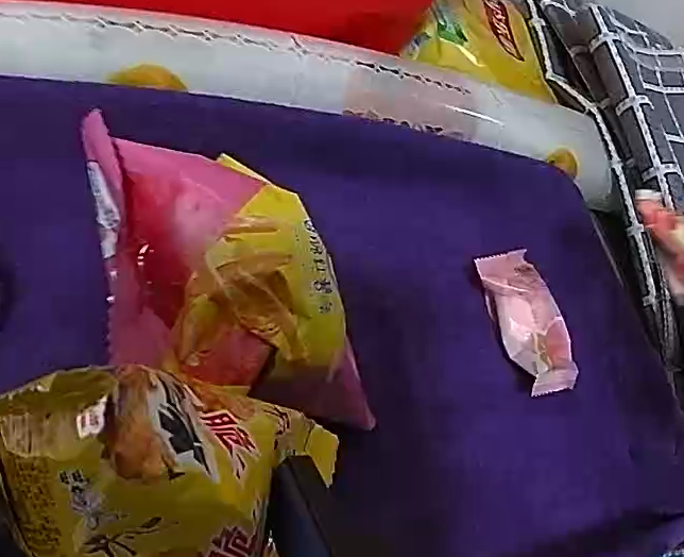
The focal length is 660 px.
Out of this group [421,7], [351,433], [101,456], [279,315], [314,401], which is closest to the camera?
[101,456]

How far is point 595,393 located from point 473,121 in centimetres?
14.6

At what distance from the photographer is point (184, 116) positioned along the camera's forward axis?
0.235 m

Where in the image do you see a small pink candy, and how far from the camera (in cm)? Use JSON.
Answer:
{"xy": [531, 326], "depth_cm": 28.7}

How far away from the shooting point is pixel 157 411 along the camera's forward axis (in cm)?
8.9

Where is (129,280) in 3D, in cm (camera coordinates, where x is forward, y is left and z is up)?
(16.8, 5.7, 0.0)

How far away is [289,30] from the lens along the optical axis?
300 mm

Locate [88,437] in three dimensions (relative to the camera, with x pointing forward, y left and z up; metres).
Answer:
(0.084, 0.034, -0.022)

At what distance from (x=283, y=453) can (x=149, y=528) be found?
0.031 meters

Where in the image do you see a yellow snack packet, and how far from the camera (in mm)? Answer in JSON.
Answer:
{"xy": [154, 534], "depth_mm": 88}

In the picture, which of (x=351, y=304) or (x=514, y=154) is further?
(x=514, y=154)

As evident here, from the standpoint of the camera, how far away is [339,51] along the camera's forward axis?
0.898ft

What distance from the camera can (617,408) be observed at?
306 millimetres

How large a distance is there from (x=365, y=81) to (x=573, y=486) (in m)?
0.200

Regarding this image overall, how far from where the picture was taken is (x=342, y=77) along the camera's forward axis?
0.272 meters

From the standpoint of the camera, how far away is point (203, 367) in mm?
168

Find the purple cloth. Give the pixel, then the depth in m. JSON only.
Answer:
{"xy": [462, 395], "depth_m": 0.266}

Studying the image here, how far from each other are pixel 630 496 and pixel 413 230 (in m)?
0.167

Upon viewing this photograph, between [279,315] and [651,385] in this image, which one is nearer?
[279,315]

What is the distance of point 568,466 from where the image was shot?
281mm
